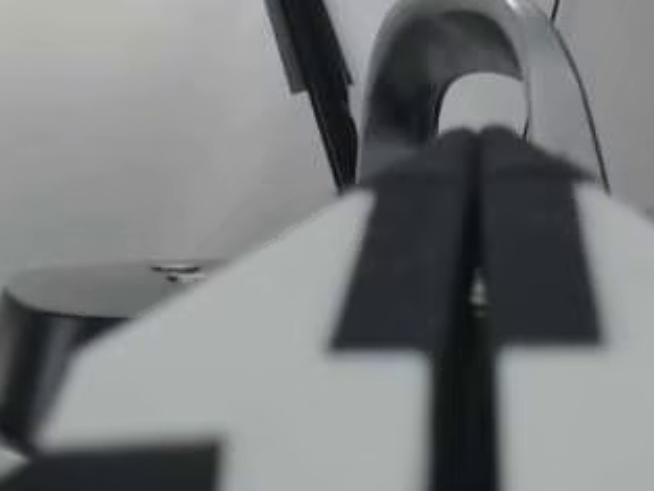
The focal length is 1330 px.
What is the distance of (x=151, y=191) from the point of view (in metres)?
0.937

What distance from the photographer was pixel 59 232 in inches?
37.22

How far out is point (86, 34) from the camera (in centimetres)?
91.2

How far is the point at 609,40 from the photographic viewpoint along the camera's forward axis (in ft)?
1.884

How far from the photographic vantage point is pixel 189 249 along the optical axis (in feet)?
3.114

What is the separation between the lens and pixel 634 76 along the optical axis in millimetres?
565

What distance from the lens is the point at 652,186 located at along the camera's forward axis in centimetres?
57.9
